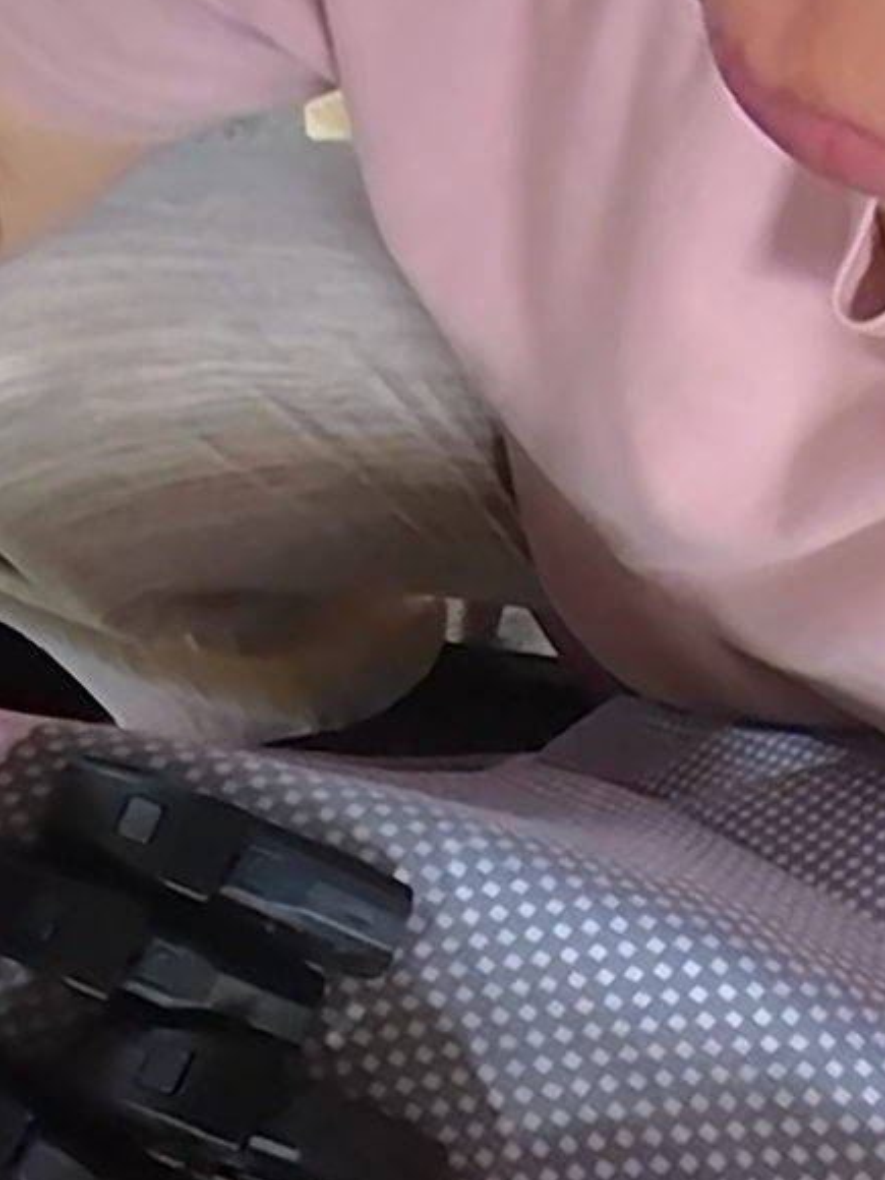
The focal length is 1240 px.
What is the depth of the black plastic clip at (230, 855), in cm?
23.5
